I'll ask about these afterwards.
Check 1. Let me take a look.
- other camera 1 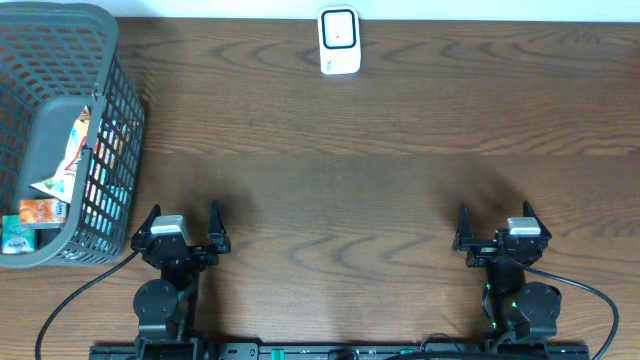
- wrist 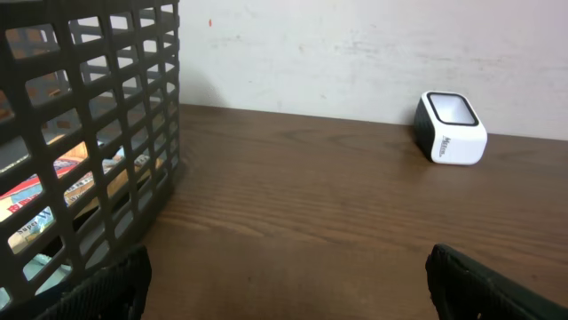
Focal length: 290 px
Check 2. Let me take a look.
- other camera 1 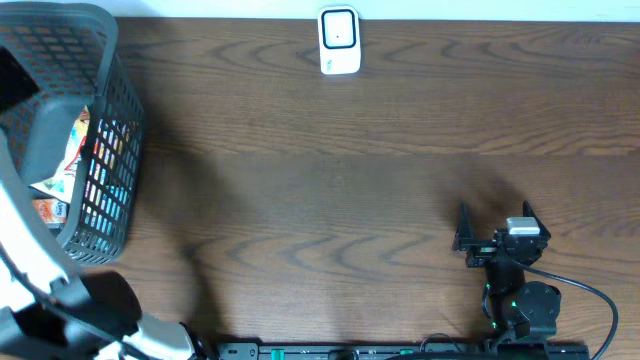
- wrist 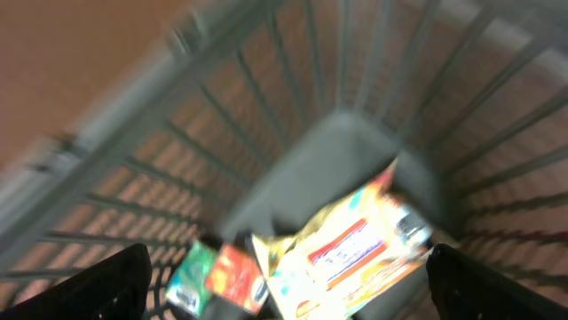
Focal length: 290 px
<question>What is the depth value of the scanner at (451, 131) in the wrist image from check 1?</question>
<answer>Around 44.9 centimeters</answer>
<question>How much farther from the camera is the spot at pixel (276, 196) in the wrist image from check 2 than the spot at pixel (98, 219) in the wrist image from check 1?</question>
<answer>16.2 centimeters</answer>
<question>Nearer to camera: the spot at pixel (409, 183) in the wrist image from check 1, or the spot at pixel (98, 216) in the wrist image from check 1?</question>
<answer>The spot at pixel (98, 216) in the wrist image from check 1</answer>
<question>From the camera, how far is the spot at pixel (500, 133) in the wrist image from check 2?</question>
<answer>Around 24.2 centimeters</answer>
